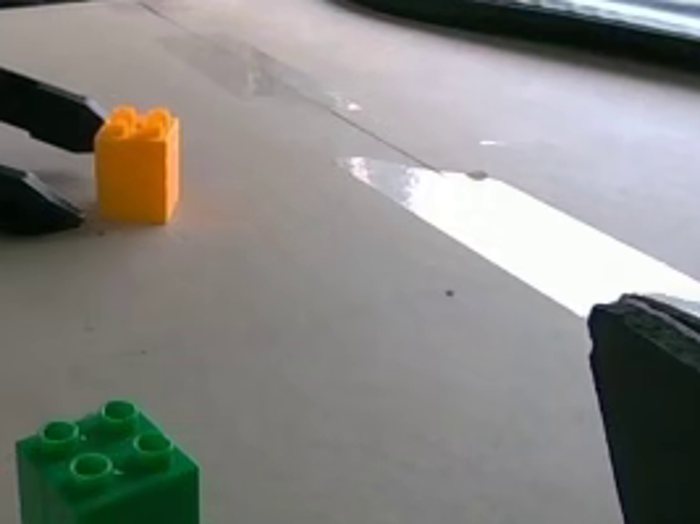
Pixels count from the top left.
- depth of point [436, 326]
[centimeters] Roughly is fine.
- 36 cm
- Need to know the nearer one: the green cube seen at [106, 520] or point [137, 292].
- the green cube seen at [106, 520]
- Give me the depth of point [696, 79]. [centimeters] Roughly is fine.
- 65 cm
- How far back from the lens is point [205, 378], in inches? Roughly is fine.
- 13 in
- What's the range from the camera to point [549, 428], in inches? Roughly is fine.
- 12 in
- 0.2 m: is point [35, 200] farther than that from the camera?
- yes
